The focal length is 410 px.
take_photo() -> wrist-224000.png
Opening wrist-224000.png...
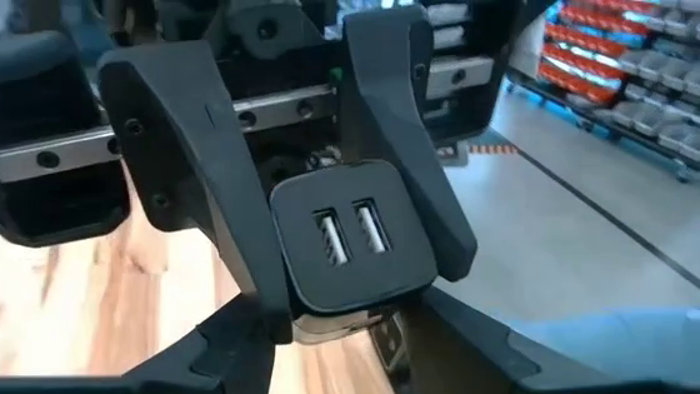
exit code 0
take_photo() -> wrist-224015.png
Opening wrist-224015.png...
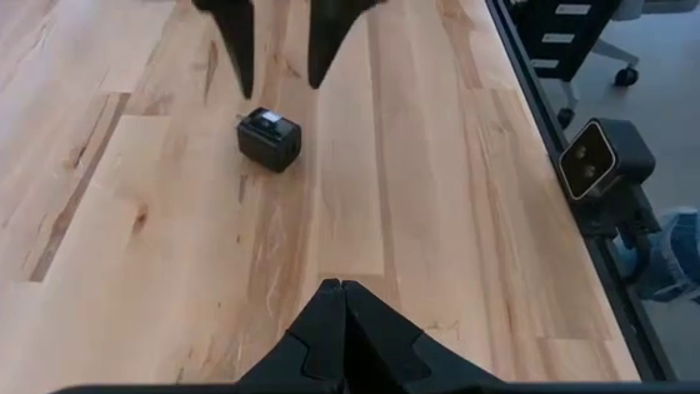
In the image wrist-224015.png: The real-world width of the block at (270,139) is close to 2.0 in.
